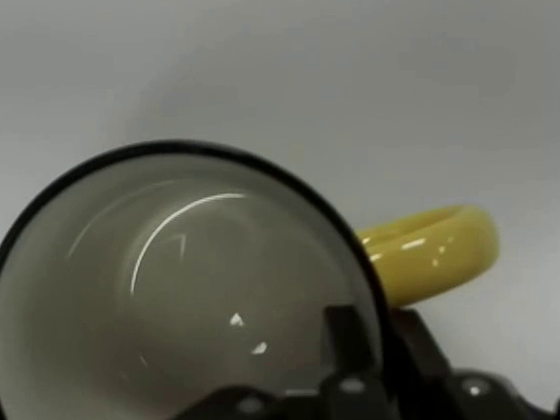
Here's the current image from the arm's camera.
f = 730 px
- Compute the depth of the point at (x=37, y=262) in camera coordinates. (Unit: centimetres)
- 18.1cm
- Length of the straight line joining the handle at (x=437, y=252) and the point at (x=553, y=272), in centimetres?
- 7.3cm
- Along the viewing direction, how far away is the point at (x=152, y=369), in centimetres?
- 20.6cm
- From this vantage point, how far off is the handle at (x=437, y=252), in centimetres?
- 17.9cm
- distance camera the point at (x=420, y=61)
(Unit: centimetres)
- 22.9cm
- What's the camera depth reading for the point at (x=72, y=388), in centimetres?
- 19.0cm
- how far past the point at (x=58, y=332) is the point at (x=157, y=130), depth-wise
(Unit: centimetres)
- 4.2cm
